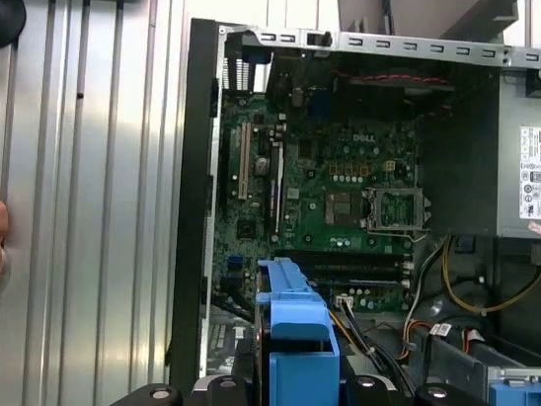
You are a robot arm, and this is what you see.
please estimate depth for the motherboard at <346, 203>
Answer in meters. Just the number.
0.458
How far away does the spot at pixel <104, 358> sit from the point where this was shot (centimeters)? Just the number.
44.4
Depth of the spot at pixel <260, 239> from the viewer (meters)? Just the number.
0.448
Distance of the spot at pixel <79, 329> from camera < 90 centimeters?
yes
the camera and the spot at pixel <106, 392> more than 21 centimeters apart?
yes
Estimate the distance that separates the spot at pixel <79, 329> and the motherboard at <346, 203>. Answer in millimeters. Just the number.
342
